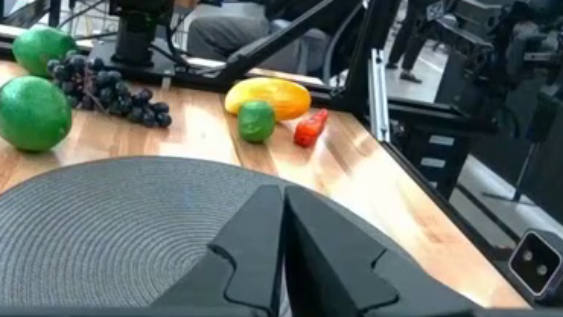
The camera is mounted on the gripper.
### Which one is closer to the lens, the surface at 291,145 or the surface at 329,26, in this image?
The surface at 291,145 is nearer the lens.

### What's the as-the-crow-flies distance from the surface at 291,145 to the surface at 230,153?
My estimate is 10.1 cm.

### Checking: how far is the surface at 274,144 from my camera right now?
64.0 cm from the camera.

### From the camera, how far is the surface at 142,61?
Maybe 72.4 cm.

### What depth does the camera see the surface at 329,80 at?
The camera is 87.6 cm from the surface at 329,80.

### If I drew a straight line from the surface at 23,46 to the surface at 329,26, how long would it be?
Roughly 47.8 cm in a straight line.

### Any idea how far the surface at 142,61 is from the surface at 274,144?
Somewhere around 25.2 cm.

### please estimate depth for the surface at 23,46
Approximately 62.0 cm.

